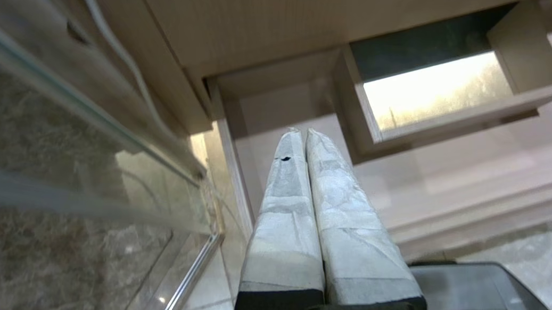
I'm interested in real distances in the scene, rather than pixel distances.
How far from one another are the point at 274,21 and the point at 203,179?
547 millimetres

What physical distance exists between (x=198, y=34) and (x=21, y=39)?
0.677ft

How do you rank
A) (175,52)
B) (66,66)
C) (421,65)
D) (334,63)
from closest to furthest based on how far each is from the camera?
(66,66)
(175,52)
(334,63)
(421,65)

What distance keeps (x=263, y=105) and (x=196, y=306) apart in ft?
1.757

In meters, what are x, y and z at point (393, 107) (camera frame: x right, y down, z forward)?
(0.261, -0.109, 0.760)

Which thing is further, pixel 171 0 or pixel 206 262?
pixel 206 262

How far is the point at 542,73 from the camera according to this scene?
26.32 inches

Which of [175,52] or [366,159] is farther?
[366,159]

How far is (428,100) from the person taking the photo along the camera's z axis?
766 millimetres

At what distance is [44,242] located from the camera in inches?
34.18

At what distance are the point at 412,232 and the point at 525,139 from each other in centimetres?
40.3

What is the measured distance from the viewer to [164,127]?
561 mm

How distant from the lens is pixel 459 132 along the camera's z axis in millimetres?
730

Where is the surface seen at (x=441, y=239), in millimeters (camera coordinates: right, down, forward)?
(242, 124, 497)

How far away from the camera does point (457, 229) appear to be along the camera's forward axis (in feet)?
1.657

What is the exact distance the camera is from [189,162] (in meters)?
0.784

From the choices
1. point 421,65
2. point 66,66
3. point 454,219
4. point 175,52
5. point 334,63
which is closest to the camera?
point 66,66

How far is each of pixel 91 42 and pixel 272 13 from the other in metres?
0.221

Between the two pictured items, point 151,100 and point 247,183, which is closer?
point 151,100

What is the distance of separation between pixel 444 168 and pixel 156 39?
0.605 meters

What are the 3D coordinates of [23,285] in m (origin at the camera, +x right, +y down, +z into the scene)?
(-0.638, 0.329, 0.837)

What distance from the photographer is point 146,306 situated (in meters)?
0.829

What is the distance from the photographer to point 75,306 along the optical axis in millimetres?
824
